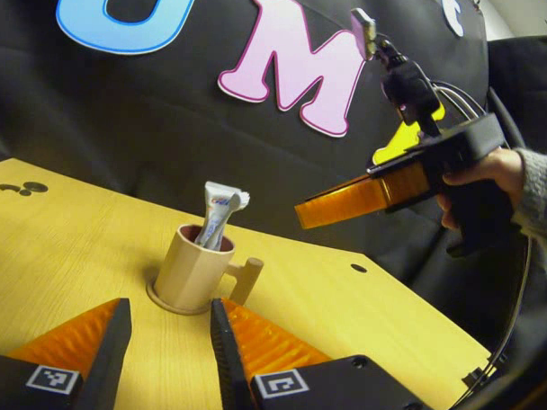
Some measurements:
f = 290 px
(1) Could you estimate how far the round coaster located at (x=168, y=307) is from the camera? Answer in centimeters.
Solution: approximately 32.6 centimeters
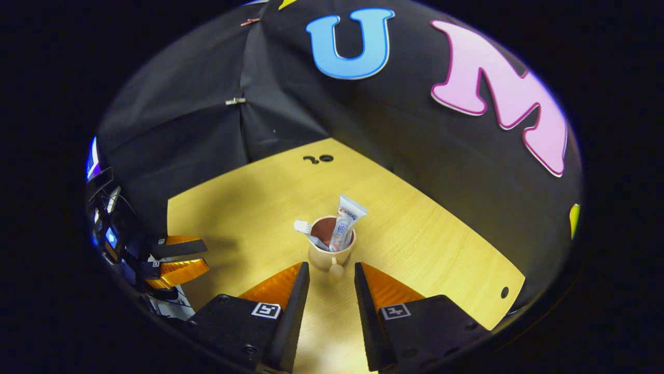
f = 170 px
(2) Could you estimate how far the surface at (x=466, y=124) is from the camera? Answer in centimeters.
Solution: approximately 23.3 centimeters
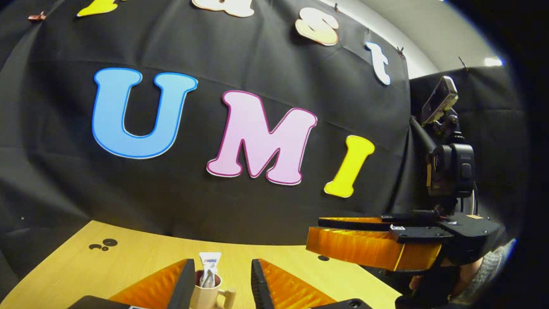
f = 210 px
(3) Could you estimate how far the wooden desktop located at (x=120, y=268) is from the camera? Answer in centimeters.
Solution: approximately 35.0 centimeters
